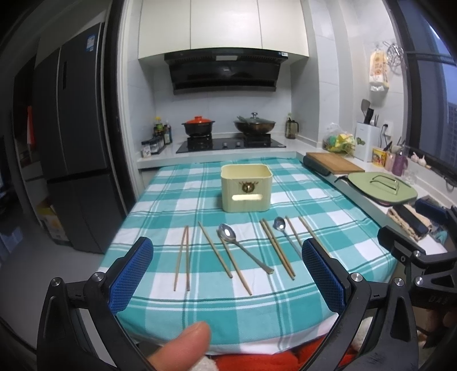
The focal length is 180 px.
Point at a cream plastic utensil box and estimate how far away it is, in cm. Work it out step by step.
Position in the image: (246, 184)
Opposite edges: (222, 188), (271, 187)
Apparent size = sqrt((271 - 222)^2 + (188 - 187)^2) = 49 px
Physical size ≈ 15.4 cm
Depth = focal length * physical size / apparent size = 180 * 15.4 / 49 = 56.6 cm
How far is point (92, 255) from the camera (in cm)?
123.9
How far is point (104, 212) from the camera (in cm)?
106.4
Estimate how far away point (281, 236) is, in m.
0.461
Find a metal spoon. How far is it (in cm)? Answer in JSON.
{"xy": [226, 232], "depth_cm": 46.3}
